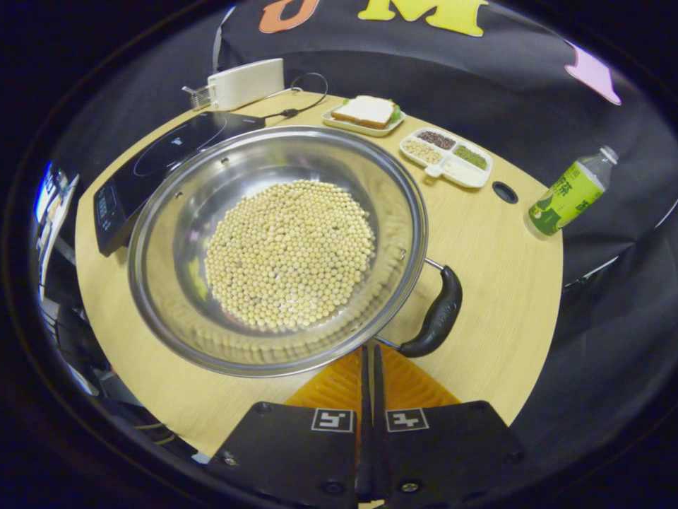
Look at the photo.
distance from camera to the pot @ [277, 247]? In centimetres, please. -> 21.6
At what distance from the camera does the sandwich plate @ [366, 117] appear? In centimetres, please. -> 34.8
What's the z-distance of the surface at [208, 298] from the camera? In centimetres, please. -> 19.0
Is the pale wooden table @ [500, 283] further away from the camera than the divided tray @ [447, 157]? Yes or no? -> No
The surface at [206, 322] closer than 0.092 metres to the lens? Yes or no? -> No
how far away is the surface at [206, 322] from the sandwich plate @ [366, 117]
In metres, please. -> 0.427
